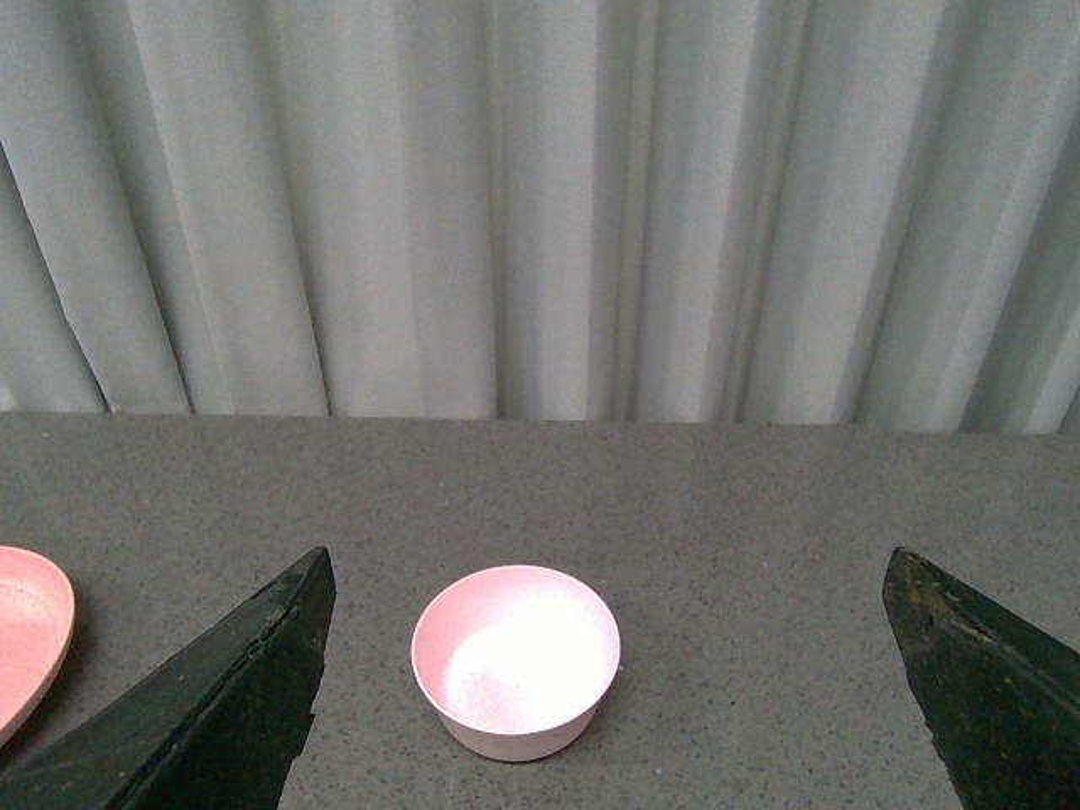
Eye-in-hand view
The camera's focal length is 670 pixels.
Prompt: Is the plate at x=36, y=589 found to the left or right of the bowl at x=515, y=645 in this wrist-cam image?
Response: left

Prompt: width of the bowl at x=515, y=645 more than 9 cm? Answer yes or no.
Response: yes

